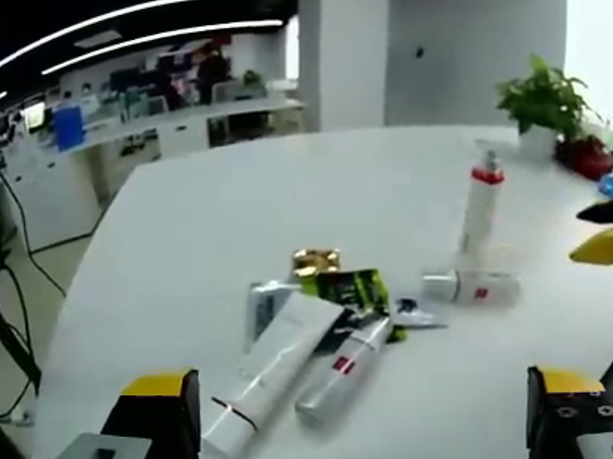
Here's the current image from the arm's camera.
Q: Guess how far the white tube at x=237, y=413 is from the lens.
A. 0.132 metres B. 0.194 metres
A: B
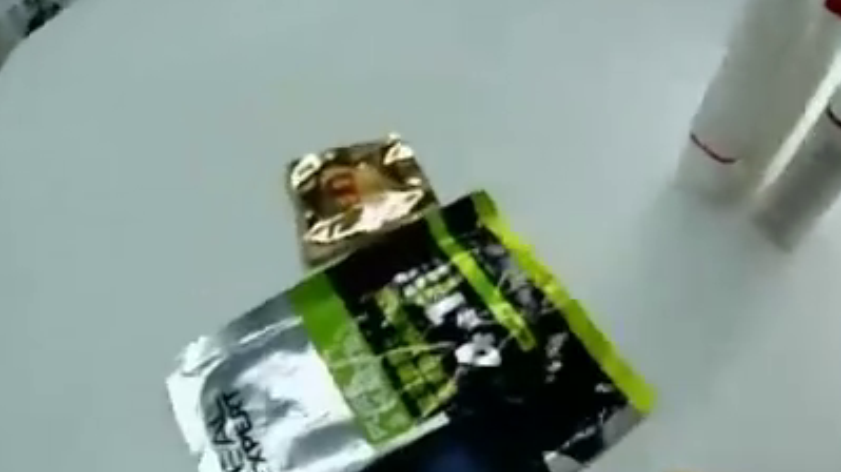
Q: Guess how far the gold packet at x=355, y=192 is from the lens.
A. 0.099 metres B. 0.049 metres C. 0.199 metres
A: C
